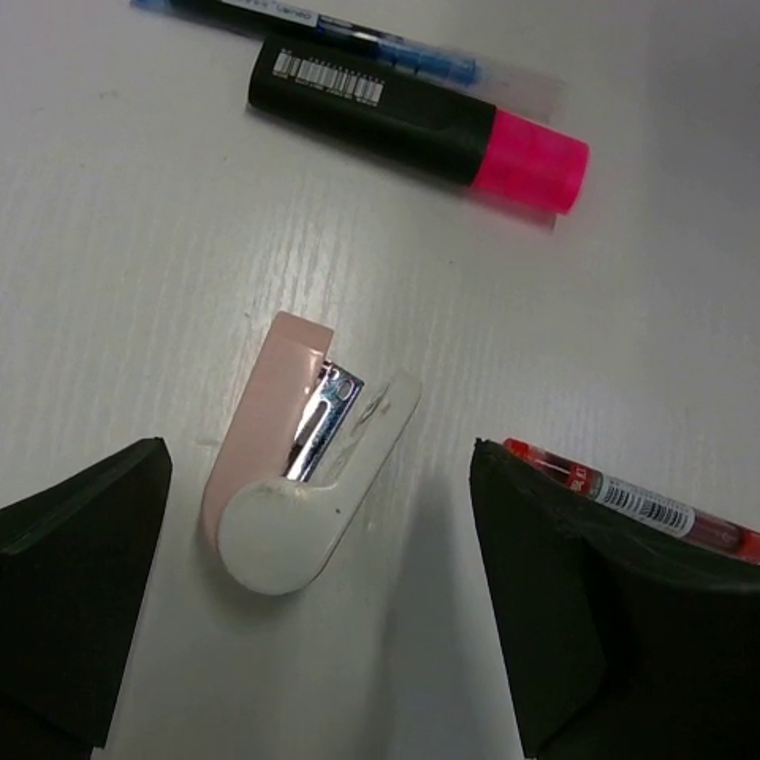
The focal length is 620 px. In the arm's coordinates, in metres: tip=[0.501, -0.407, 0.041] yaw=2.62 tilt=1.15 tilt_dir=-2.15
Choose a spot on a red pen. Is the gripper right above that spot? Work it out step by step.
Red pen: at (668, 515)
Going straight down, the gripper lands at: (312, 459)
Error right in the image: about 0.102 m
Error up in the image: about -0.013 m
Image right, in the arm's axes = (cos(yaw), sin(yaw)) = (cos(2.62), sin(2.62)) = (-0.867, 0.498)
Image up, in the arm's axes = (-sin(yaw), cos(yaw)) = (-0.498, -0.867)
Move = error right * image right + error up * image up = 0.102 * (-0.867, 0.498) + (-0.013) * (-0.498, -0.867) = (-0.082, 0.062) m
Goal = tip + move = (0.501, -0.407) + (-0.082, 0.062) = (0.419, -0.345) m
Distance to move = sqrt((-0.082)^2 + 0.062^2) = 0.103 m
Lined up (within 0.02 m)? 0.103 >= 0.02, so no
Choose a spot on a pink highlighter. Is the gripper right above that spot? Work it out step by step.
Pink highlighter: at (415, 127)
Going straight down, the gripper lands at: (312, 459)
Error right in the image: about 0.030 m
Error up in the image: about 0.099 m
Image right, in the arm's axes = (cos(yaw), sin(yaw)) = (cos(2.62), sin(2.62)) = (-0.867, 0.498)
Image up, in the arm's axes = (-sin(yaw), cos(yaw)) = (-0.498, -0.867)
Move = error right * image right + error up * image up = 0.030 * (-0.867, 0.498) + 0.099 * (-0.498, -0.867) = (-0.075, -0.071) m
Goal = tip + move = (0.501, -0.407) + (-0.075, -0.071) = (0.426, -0.478) m
Distance to move = sqrt((-0.075)^2 + (-0.071)^2) = 0.103 m
Lined up (within 0.02 m)? 0.103 >= 0.02, so no
